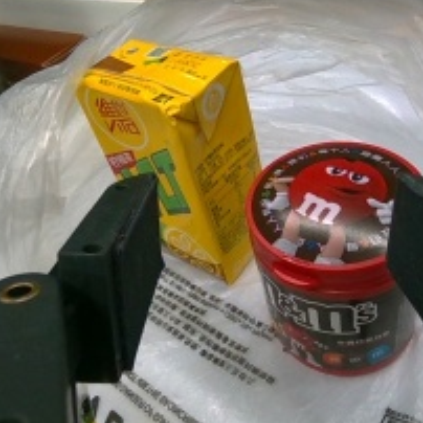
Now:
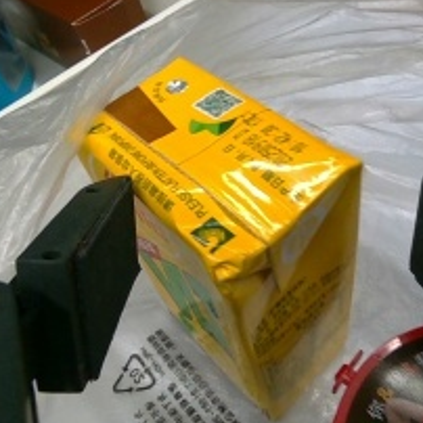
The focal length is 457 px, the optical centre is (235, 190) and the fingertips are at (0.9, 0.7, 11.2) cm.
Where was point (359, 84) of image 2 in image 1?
[250, 58]
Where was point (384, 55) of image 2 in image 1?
[258, 33]
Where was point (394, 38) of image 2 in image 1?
[260, 18]
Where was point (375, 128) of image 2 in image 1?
[269, 91]
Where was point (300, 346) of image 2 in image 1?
[233, 202]
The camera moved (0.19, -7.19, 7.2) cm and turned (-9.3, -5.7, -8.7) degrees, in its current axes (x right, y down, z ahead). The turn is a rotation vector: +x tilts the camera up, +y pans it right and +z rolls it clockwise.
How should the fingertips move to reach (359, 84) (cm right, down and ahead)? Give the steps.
In image 1: (250, 58)
Lens distortion: small
Without the rotation = (250, 58) rotated by (9.3, 5.7, 8.7) degrees = (325, -21)
Parallax in y = -21 - 84 = -105 px
Pixels from centre = -21 - 190 = -211 px
Depth = (focal length · move down - pixels from centre · move ahead) / parallax = (457 · (-7.19) - (-211) · 7.2) / (-105) = (-3285.83 - (-1519.2)) / (-105) = -1766.63 / (-105) = 16.8 cm
Right of the camera = (x - centre x) · depth / focal length = (359 - 235) · 16.8 / 457 = 4.6 cm
Down from the camera = (y - centre y) · depth / focal length = (84 - 190) · 16.8 / 457 = -3.9 cm
Offset = (right, down, depth) - fingertips = (4.6, -3.9, 16.8) - (0.9, 0.7, 11.2) = (3.7, -4.6, 5.6) cm
Between the fingers? no
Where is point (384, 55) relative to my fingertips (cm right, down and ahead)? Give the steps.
In image 1: (258, 33)
Lens distortion: small
Without the rotation = (258, 33) rotated by (9.3, 5.7, 8.7) degrees = (339, -49)
Parallax in y = -49 - 55 = -104 px
Pixels from centre = -49 - 190 = -239 px
Depth = (focal length · move down - pixels from centre · move ahead) / parallax = (457 · (-7.19) - (-239) · 7.2) / (-104) = (-3285.83 - (-1720.8)) / (-104) = -1565.03 / (-104) = 15.0 cm
Right of the camera = (x - centre x) · depth / focal length = (384 - 235) · 15.0 / 457 = 4.9 cm
Down from the camera = (y - centre y) · depth / focal length = (55 - 190) · 15.0 / 457 = -4.4 cm
Offset = (right, down, depth) - fingertips = (4.9, -4.4, 15.0) - (0.9, 0.7, 11.2) = (4.0, -5.1, 3.8) cm
Between the fingers? no
